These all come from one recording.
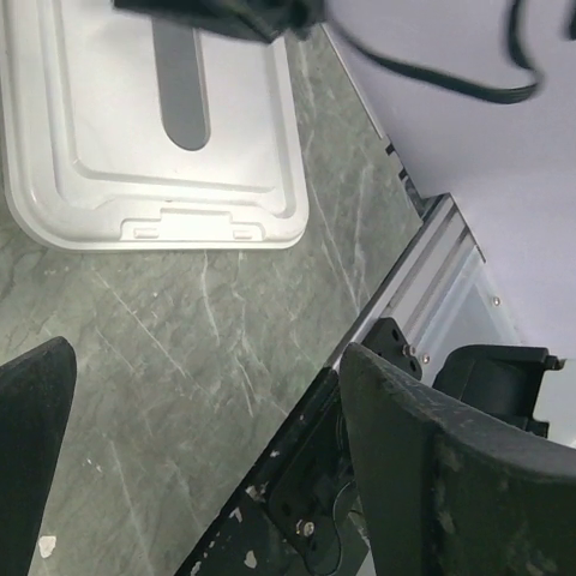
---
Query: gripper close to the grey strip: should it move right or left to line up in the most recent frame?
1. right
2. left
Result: 2
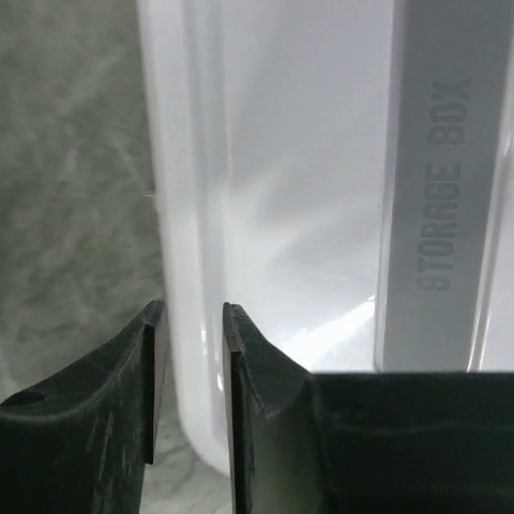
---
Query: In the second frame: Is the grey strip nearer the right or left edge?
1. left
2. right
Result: 2
